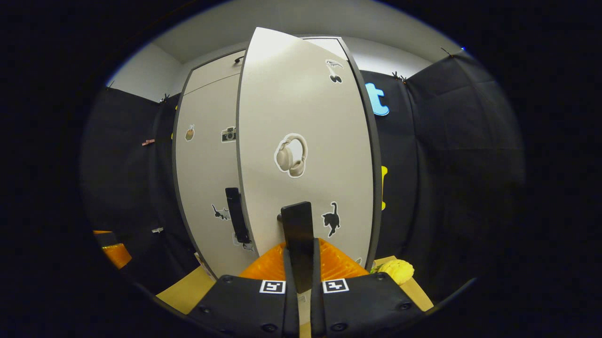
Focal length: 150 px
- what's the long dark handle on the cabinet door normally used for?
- pulling the door open
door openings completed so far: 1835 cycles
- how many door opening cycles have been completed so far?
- 1835 cycles
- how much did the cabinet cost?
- can't tell from the photo
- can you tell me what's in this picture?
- a fisheye view of a gripper in front of a pale cabinet with stickers on its doors, with dark curtains on both sides.
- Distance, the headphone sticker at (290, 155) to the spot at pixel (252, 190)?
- 1.9 inches
